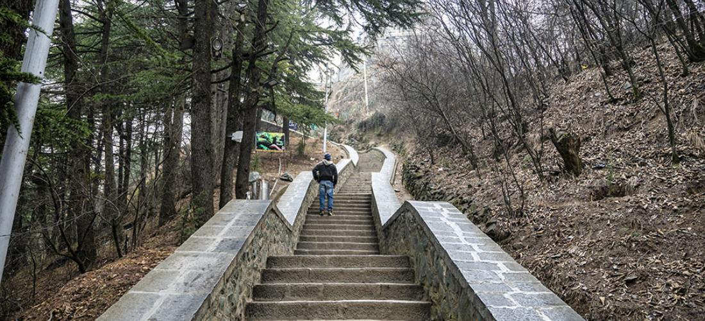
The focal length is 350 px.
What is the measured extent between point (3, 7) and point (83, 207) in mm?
4236

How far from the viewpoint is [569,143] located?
526cm

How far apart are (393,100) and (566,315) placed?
17.1 meters

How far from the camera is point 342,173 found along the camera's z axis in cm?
1428

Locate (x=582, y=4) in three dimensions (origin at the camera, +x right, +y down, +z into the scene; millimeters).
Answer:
(3736, -2527, 5703)

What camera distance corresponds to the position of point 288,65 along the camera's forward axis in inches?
507

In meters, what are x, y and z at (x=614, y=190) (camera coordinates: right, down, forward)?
(3.20, 0.36, 4.29)

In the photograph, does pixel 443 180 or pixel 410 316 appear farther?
pixel 443 180

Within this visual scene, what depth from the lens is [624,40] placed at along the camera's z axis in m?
8.25

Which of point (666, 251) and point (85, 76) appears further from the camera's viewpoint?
point (85, 76)

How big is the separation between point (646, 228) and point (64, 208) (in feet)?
24.9

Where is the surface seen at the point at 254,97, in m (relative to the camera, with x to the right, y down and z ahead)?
(-2.00, -1.28, 7.13)

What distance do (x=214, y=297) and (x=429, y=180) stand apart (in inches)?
325

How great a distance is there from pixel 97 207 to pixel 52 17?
454 cm

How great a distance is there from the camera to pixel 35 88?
2.56m

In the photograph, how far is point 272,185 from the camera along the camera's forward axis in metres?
12.4

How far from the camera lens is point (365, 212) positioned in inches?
382

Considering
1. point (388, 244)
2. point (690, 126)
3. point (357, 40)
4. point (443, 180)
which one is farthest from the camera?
point (357, 40)

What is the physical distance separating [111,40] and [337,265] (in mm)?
7499

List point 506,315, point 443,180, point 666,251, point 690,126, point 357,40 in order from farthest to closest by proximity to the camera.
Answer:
1. point 357,40
2. point 443,180
3. point 690,126
4. point 666,251
5. point 506,315

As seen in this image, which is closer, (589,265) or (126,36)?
(589,265)

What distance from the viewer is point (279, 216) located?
18.2 ft

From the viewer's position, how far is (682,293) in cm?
263
